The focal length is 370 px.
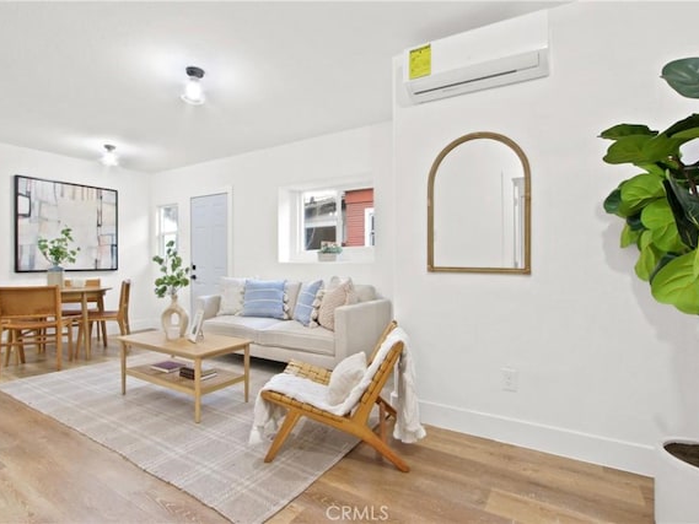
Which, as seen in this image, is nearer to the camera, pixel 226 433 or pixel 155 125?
pixel 226 433

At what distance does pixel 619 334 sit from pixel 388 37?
2.19 metres

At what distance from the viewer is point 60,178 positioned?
16.0 ft

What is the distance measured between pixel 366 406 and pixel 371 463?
1.26 feet

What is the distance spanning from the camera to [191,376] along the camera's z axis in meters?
2.67

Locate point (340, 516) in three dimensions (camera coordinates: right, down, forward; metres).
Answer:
(-0.04, 1.06, 1.54)

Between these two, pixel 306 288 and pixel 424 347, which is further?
pixel 306 288

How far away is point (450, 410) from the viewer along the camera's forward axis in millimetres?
2356

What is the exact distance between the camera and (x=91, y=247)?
517 centimetres

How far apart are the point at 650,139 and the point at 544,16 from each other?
45.9 inches

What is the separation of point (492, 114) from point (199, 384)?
252 cm

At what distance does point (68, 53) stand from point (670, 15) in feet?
11.7

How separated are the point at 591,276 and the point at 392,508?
60.2 inches

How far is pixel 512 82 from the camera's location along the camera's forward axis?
218cm

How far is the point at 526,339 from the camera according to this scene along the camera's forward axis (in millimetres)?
2147

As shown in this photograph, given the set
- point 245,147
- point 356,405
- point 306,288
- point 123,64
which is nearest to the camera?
point 356,405

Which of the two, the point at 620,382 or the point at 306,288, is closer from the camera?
the point at 620,382

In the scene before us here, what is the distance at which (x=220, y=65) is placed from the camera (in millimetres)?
2684

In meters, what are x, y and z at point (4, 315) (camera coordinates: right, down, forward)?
(-3.21, 0.50, 3.39)

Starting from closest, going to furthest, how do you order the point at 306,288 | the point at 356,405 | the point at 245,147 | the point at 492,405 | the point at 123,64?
1. the point at 356,405
2. the point at 492,405
3. the point at 123,64
4. the point at 306,288
5. the point at 245,147

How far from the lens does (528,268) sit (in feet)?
7.05

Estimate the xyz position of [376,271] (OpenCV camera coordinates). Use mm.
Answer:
(280, 104, 3903)

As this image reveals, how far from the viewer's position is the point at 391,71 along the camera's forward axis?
282 cm
